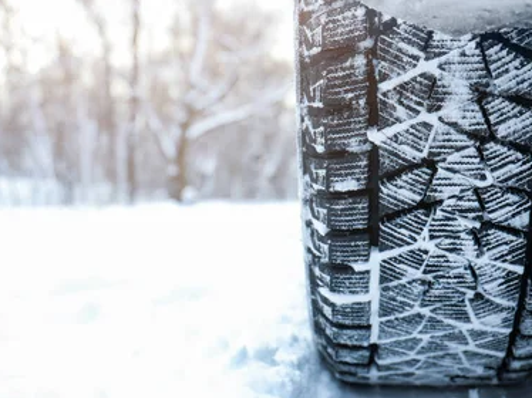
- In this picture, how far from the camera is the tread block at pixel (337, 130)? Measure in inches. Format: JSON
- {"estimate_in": 16.7}
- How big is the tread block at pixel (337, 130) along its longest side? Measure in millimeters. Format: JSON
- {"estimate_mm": 44}
